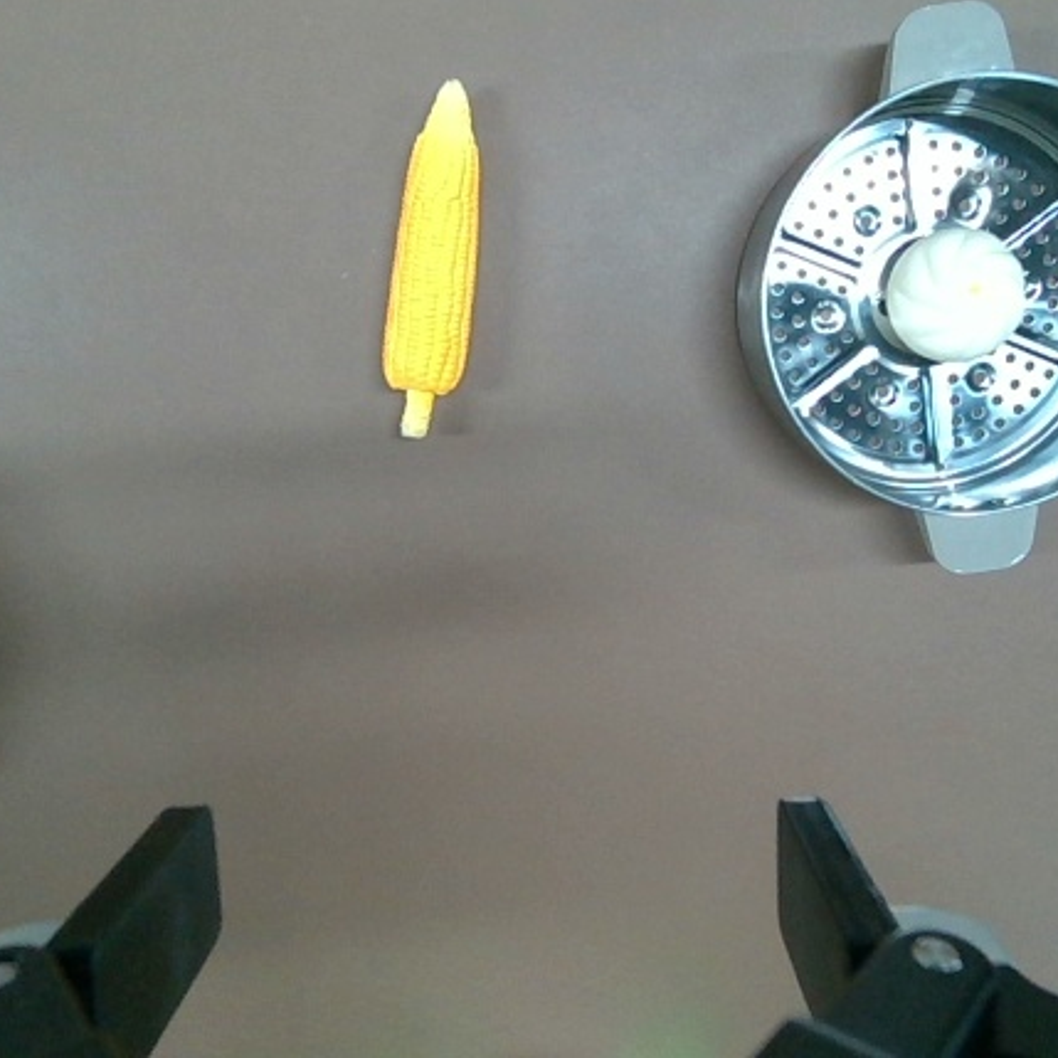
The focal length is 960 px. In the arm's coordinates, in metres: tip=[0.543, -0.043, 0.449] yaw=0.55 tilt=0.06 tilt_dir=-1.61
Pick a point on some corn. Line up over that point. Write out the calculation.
Corn: pixel (440, 220)
Spot straight below the gripper: (562, 447)
Offset right in the picture: about -0.068 m
Offset up in the picture: about 0.137 m
Picture right, in the arm's axes = (cos(yaw), sin(yaw)) = (cos(0.55), sin(0.55)) = (0.853, 0.523)
Picture up, in the arm's axes = (-sin(yaw), cos(yaw)) = (-0.523, 0.853)
Move = offset right * picture right + offset up * picture up = -0.068 * (0.853, 0.523) + 0.137 * (-0.523, 0.853) = (-0.130, 0.081) m
Target = tip + move = (0.543, -0.043) + (-0.130, 0.081) = (0.413, 0.038) m
Length of the move = sqrt((-0.130)^2 + 0.081^2) = 0.153 m
Lined up before the move (within 0.02 m)? 0.153 >= 0.02, so no
